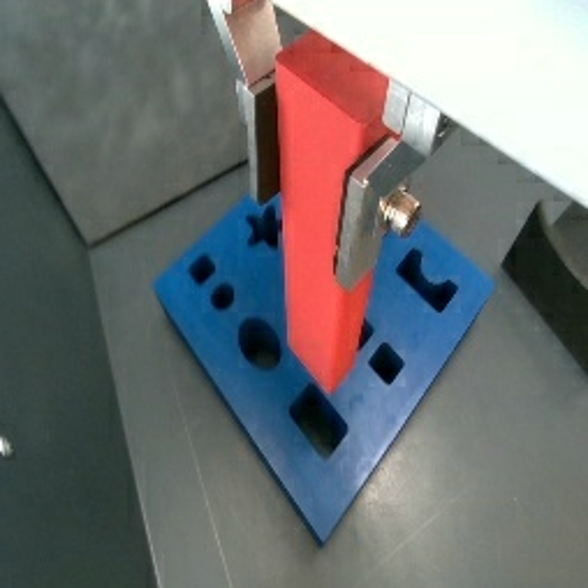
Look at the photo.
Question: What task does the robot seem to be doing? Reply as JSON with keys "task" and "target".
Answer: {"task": "peg insertion", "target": "hole in the blue board"}

Question: How far back from the lens is point (510,526), in centimeters? A rough figure will do.
Answer: About 30 cm.

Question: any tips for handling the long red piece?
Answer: Grip firmly, keep upright, lower gently

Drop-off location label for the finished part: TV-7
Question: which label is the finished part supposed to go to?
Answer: TV-7

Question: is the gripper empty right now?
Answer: No, it's holding something

